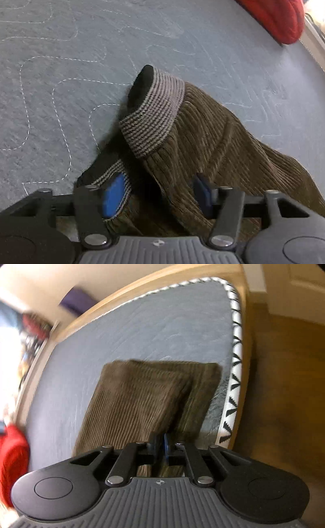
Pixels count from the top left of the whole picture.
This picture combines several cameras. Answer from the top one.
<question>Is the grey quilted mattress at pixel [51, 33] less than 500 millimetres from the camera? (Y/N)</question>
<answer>Y.</answer>
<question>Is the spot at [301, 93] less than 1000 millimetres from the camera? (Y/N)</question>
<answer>Y.</answer>
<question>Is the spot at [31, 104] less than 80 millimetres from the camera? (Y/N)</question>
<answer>N.</answer>
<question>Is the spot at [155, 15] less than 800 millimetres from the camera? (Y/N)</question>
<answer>Y.</answer>
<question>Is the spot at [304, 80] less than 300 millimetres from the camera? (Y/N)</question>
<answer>N.</answer>
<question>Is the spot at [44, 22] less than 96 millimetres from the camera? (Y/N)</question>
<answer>N.</answer>
